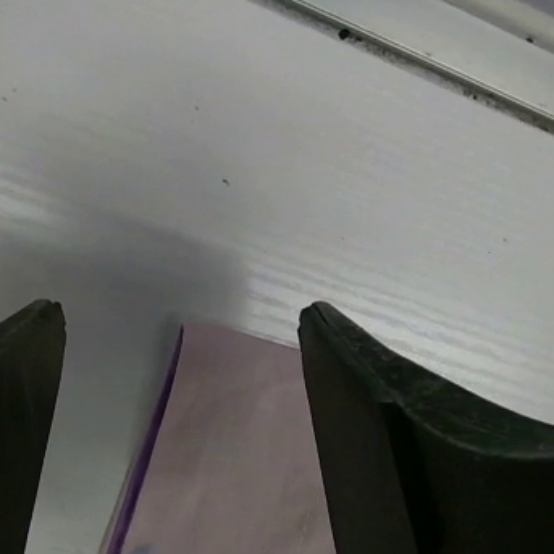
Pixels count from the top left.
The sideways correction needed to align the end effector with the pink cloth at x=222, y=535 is 1.0 cm right.
